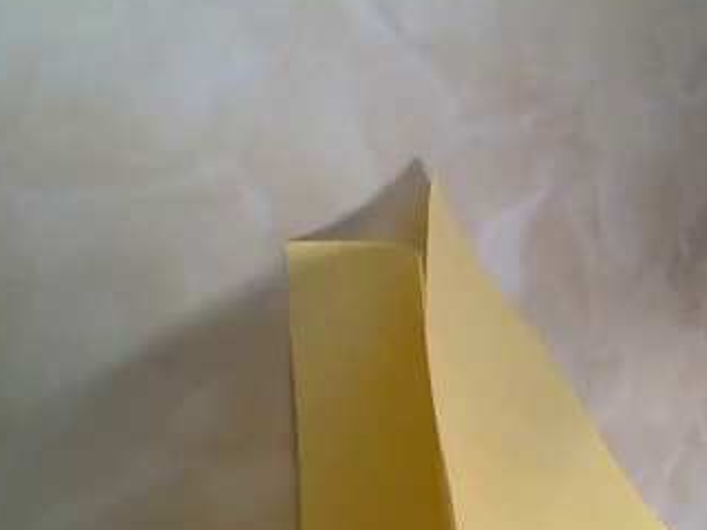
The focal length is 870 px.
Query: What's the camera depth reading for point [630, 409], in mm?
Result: 164
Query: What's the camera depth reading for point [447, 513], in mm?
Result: 118
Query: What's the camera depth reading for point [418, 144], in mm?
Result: 121
